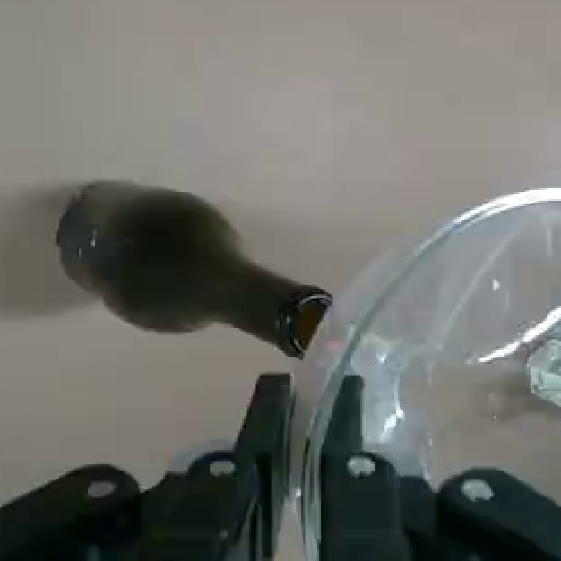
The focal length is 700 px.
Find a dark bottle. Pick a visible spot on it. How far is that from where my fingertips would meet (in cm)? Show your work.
Where the fingertips would meet: at (312, 413), depth ≈ 15.6 cm
Dark bottle: at (156, 253), depth ≈ 37.3 cm
Ahead = object depth - fingertip depth = 37.3 - 15.6 = 21.7 cm
Right of the fingertips ≈ -9.5 cm
Down from the fingertips ≈ -1.5 cm
Straight-line distance = √(ahead² + right² + down²) = √(21.7² + (-9.5)² + (-1.5)²) = 23.7 cm
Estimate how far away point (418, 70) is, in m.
0.67
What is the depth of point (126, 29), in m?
0.52
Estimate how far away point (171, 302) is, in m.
0.36
